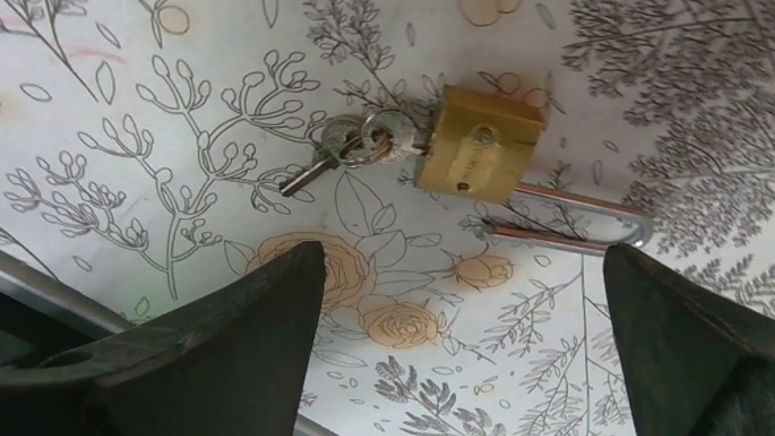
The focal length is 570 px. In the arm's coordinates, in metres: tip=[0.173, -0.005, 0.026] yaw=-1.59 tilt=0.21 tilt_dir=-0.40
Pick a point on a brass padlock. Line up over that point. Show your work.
Brass padlock: at (480, 144)
Going straight down, the gripper lands at: (457, 192)
Offset right in the picture ≈ 0.005 m
Offset up in the picture ≈ 0.025 m
Picture right, in the arm's axes = (cos(yaw), sin(yaw)) = (cos(-1.59), sin(-1.59)) = (-0.019, -1.000)
Picture up, in the arm's axes = (-sin(yaw), cos(yaw)) = (1.000, -0.019)
Move = offset right × picture right + offset up × picture up = 0.005 × (-0.019, -1.000) + 0.025 × (1.000, -0.019) = (0.025, -0.005) m
New position = tip + move = (0.173, -0.005) + (0.025, -0.005) = (0.198, -0.010) m
Distance to move = √(0.025² + (-0.005)²) = 0.025 m
Already lined up (within 0.02 m)? 0.025 ≥ 0.02, so no
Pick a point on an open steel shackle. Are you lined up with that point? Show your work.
Open steel shackle: at (575, 218)
Going straight down, the gripper lands at: (457, 192)
Offset right in the picture ≈ 0.036 m
Offset up in the picture ≈ -0.014 m
Picture right, in the arm's axes = (cos(yaw), sin(yaw)) = (cos(-1.59), sin(-1.59)) = (-0.019, -1.000)
Picture up, in the arm's axes = (-sin(yaw), cos(yaw)) = (1.000, -0.019)
Move = offset right × picture right + offset up × picture up = 0.036 × (-0.019, -1.000) + (-0.014) × (1.000, -0.019) = (-0.015, -0.036) m
New position = tip + move = (0.173, -0.005) + (-0.015, -0.036) = (0.158, -0.041) m
Distance to move = √((-0.015)² + (-0.036)²) = 0.039 m
Lined up (within 0.02 m)? 0.039 ≥ 0.02, so no
